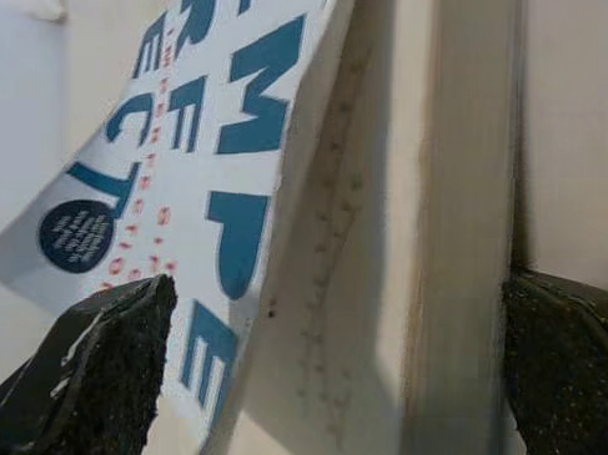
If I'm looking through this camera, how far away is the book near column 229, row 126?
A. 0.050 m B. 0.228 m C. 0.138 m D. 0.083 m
C
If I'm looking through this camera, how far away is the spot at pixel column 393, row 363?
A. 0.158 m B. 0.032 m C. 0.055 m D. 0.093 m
D
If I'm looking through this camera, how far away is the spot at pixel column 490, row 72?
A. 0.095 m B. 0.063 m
A
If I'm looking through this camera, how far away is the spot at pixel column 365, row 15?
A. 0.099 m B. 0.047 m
A
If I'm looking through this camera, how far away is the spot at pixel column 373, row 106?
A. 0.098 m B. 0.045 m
A
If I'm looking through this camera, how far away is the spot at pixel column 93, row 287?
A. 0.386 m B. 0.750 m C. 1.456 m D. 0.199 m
D
